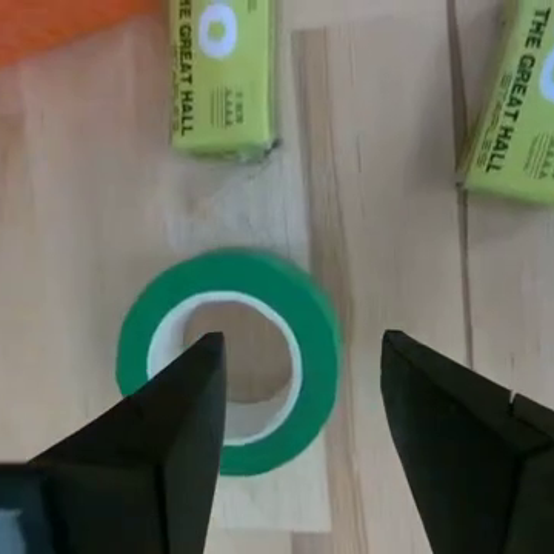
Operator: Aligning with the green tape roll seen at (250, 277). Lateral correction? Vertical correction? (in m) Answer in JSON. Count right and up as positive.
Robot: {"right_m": -0.015, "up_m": 0.010}
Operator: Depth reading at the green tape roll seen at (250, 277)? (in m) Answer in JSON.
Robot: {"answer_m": 0.130}
